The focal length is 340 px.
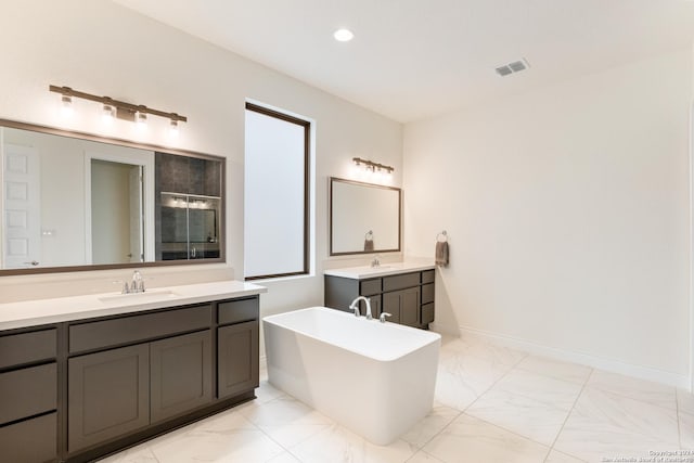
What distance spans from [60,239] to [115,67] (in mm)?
1242

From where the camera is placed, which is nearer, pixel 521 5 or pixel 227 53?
pixel 521 5

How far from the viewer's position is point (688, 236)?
2920 mm

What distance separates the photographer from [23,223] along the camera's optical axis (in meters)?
2.07

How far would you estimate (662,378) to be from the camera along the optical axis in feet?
9.95

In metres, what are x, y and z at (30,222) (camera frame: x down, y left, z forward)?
(-0.05, 1.94, 2.09)

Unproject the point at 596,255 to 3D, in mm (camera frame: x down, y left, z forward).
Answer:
(236, -2472, 3369)

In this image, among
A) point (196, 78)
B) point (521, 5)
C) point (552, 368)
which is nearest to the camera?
point (521, 5)

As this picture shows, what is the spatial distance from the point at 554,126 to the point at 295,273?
10.4 ft

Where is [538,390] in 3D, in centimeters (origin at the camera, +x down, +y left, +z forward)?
(134, -161, 287)

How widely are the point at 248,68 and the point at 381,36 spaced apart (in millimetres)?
1255

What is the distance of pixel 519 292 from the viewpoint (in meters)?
3.87

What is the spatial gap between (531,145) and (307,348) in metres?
3.21

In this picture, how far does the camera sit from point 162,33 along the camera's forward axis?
261 cm

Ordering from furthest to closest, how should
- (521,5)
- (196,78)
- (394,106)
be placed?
(394,106) > (196,78) > (521,5)

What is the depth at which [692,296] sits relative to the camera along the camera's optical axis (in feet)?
9.21

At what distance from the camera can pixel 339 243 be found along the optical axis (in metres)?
4.03

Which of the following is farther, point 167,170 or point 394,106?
point 394,106

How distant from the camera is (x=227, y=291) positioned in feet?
8.16

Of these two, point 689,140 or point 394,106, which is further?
point 394,106

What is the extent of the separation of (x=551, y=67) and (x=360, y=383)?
3304 mm

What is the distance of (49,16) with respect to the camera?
7.07 ft

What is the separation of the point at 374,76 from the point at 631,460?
11.6 feet
